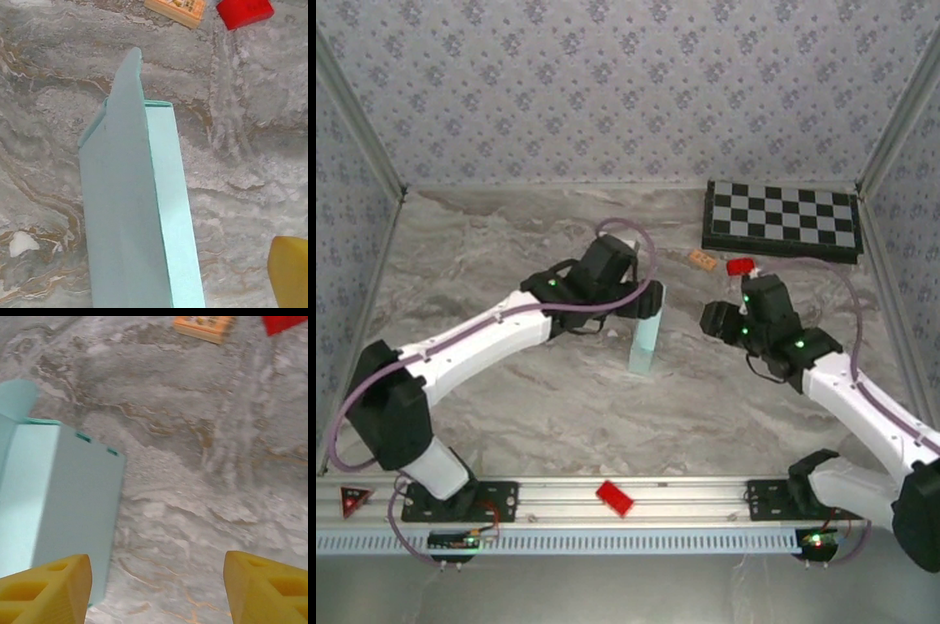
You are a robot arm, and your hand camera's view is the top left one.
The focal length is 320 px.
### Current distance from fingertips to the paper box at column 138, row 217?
5.1 cm

